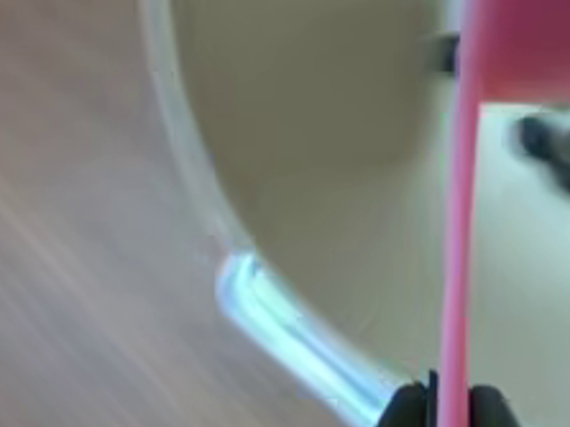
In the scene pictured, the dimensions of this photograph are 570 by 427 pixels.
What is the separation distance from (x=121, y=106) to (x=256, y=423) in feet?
0.403

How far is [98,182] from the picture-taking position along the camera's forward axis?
0.328 m

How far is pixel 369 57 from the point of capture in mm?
192

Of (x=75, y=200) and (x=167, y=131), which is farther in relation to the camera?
(x=75, y=200)

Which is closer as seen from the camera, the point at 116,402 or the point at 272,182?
the point at 272,182

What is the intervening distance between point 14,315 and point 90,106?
0.305 feet

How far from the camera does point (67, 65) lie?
0.332 m

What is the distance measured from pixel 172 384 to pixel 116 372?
0.027 meters

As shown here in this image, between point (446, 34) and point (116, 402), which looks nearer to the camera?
point (446, 34)

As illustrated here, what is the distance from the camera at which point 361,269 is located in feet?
0.537

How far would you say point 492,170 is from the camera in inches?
7.35

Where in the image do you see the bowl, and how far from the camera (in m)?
(310,177), 0.174 m

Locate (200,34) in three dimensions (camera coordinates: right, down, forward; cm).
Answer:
(-1.6, -3.6, 16.8)

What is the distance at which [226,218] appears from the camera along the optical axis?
159 mm

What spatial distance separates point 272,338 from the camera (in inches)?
10.39

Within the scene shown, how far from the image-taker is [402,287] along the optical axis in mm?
164

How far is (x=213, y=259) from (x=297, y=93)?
12.6 cm

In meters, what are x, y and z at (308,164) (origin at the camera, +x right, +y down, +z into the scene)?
(0.005, -0.010, 0.176)
